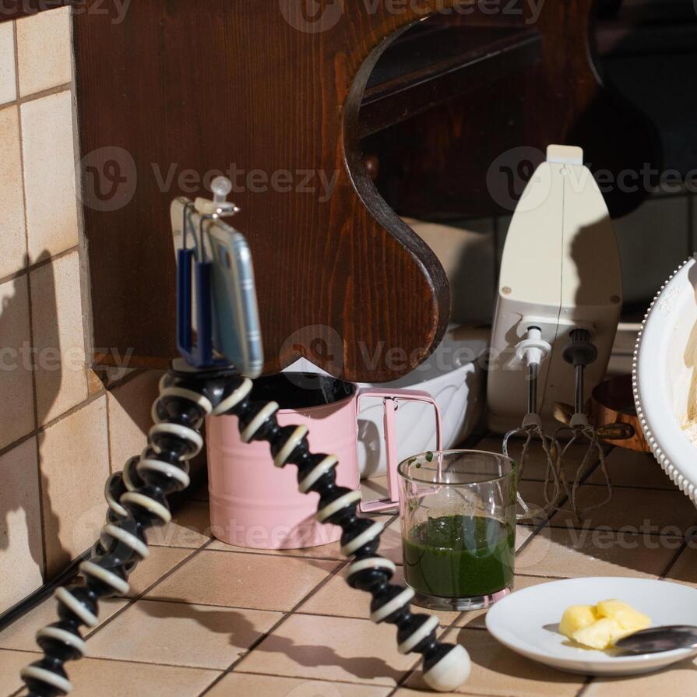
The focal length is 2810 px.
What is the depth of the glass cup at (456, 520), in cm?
189.8
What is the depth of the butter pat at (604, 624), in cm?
181.6
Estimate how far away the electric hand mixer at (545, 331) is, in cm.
217.0
